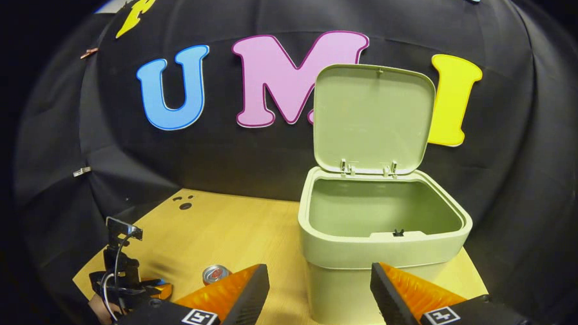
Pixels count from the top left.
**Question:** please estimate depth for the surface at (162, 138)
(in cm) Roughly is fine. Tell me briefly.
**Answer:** Close to 69 cm.

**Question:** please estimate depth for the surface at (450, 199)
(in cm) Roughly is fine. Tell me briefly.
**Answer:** Close to 20 cm.

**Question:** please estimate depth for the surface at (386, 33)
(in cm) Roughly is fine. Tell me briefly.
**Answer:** Close to 37 cm.

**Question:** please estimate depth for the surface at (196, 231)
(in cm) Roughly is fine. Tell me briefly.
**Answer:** Close to 59 cm.

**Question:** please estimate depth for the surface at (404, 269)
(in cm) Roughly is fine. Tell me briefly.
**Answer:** Close to 17 cm.

